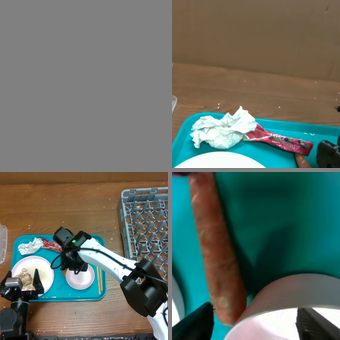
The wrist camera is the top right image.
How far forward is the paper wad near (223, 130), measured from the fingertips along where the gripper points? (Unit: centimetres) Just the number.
14.7
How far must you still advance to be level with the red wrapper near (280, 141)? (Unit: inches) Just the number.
5.9
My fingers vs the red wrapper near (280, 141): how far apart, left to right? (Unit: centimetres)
7.2 right
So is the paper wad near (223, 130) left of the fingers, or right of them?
left
